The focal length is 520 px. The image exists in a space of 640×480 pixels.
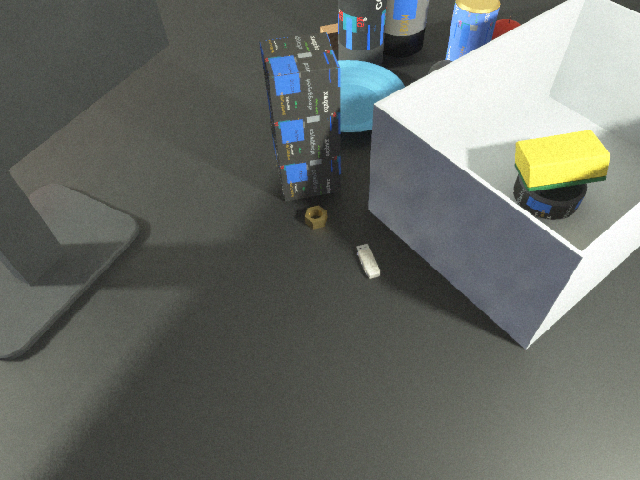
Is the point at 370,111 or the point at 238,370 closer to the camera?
the point at 238,370

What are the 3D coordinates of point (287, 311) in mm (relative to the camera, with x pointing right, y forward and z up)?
(-37, 594, -82)

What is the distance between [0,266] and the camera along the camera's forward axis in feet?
2.087

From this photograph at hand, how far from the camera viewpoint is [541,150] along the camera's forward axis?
0.627m

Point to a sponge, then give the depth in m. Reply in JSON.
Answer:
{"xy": [561, 160], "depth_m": 0.604}

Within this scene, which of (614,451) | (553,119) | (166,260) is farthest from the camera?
(553,119)

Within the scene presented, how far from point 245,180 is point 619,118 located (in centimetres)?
54.3

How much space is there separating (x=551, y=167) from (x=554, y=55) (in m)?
0.231

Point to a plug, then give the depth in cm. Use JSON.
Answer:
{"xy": [368, 261], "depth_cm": 62.3}

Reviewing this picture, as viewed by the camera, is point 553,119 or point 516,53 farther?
point 553,119

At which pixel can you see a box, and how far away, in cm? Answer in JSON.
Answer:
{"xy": [304, 113], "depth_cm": 59.0}

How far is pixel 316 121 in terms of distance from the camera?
602mm

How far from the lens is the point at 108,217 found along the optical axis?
678 mm

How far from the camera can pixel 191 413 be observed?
527 mm

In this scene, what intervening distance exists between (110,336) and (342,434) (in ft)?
0.911

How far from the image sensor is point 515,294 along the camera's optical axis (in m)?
0.520

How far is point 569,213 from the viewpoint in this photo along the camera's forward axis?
0.650m

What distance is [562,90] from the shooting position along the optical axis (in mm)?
788

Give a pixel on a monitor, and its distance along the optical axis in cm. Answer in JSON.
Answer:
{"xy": [16, 109], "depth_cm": 54.8}

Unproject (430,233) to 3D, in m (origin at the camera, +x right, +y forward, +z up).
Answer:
(0.126, 0.592, 0.007)

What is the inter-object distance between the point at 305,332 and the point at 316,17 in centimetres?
65.9
